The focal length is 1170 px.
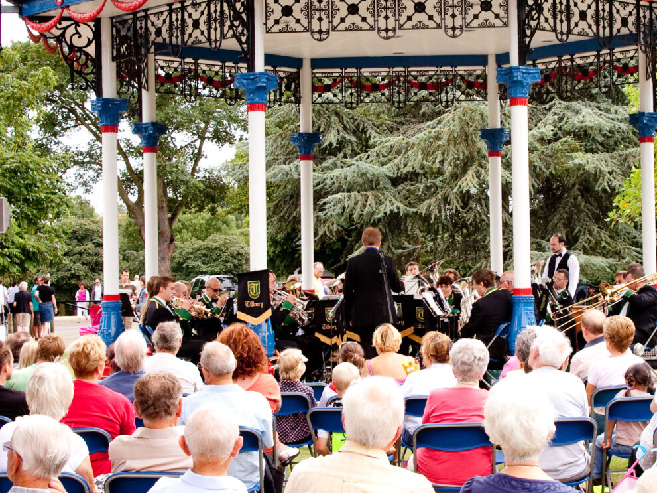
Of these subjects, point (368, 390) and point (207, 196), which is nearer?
point (368, 390)

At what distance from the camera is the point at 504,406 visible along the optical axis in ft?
13.1

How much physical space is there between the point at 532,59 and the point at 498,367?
584 centimetres

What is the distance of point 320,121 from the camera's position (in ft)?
101

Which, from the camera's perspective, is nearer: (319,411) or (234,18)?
(319,411)

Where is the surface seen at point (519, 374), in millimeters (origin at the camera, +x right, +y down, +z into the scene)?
(1071, 715, 6517)

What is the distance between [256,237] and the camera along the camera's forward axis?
11.4 meters

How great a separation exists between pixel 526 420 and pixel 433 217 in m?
25.3

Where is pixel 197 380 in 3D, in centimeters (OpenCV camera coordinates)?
(-83, 87, 777)

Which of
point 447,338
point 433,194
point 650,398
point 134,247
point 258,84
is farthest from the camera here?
point 134,247

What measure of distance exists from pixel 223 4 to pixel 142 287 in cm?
498

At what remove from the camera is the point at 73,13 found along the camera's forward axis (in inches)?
494

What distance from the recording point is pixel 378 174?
97.1ft

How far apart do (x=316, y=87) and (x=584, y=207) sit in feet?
45.0

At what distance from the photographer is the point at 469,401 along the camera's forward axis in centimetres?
625

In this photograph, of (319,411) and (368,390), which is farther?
(319,411)

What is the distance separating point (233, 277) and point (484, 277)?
302 centimetres

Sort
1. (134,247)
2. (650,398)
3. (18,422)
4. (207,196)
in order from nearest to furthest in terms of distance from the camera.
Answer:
(18,422) < (650,398) < (207,196) < (134,247)

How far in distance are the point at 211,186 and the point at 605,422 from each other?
3698cm

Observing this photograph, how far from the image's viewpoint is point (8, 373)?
7.69 m

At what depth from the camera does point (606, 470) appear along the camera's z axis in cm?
730

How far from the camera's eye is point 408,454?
794 cm

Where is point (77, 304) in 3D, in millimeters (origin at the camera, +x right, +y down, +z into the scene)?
(-7731, 1772, 37530)
